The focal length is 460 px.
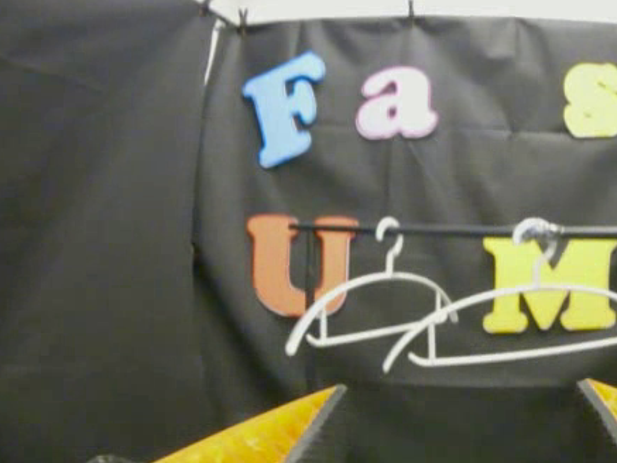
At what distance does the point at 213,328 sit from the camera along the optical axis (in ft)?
4.118

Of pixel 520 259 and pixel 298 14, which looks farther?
pixel 298 14

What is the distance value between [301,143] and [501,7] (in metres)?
0.712

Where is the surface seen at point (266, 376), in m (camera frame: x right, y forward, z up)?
(-0.140, 1.194, -0.444)

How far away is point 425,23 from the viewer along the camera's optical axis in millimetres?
1097

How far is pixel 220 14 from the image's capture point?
4.469 feet

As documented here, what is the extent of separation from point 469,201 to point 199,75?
2.931 ft

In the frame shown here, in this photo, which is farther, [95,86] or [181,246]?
[181,246]

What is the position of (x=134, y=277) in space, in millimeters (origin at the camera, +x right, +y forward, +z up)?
(-453, 1095, -133)

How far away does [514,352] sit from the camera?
37.23 inches

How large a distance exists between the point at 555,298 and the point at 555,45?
2.465ft

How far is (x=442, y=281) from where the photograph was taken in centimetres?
103.0

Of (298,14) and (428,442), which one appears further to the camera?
(298,14)

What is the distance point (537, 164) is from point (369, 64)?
0.545m

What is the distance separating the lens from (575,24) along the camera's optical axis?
3.076 ft

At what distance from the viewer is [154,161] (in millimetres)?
1168

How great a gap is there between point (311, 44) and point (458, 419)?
1.214m

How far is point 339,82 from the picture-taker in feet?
3.833

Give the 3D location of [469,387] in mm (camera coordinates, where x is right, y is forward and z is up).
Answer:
(359, 982, -435)

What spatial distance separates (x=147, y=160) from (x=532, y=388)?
3.822 feet

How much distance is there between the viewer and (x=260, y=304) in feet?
3.942
